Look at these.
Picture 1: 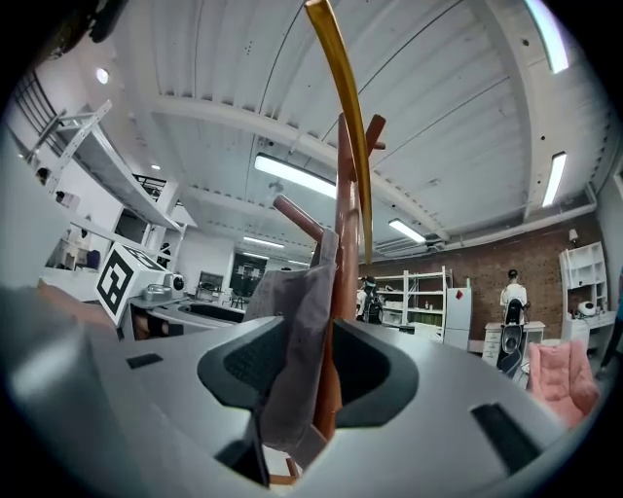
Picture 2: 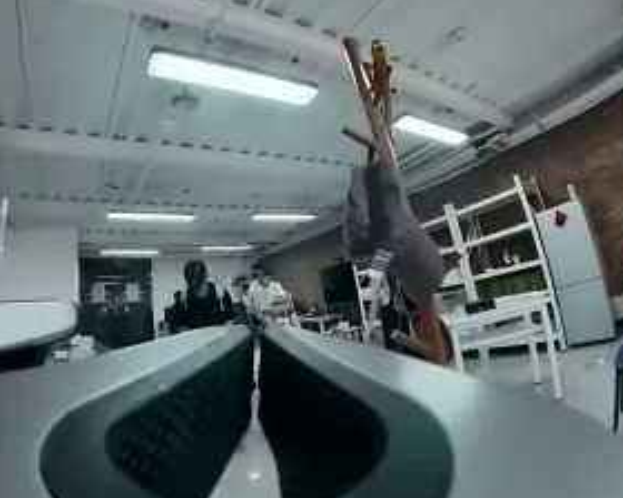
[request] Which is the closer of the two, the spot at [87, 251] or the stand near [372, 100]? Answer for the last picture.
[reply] the stand near [372, 100]
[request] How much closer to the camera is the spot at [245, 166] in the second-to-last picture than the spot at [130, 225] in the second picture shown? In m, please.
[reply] 2.56 m
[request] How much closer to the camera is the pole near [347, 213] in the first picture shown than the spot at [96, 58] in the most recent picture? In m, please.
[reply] 1.64 m
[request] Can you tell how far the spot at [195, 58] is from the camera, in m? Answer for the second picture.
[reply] 1.64 m
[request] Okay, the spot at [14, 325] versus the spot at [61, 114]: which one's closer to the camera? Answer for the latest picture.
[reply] the spot at [14, 325]
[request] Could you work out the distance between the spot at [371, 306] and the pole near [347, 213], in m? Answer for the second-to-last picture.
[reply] 2.23 m
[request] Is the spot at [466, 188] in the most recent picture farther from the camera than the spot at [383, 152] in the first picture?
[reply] yes
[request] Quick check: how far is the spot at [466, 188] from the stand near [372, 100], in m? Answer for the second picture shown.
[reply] 4.44 m
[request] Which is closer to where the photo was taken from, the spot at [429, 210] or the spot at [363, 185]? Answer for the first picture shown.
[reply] the spot at [363, 185]
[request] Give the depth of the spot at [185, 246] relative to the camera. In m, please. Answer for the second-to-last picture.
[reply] 4.42 m
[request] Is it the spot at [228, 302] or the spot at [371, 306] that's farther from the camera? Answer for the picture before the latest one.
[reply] the spot at [228, 302]
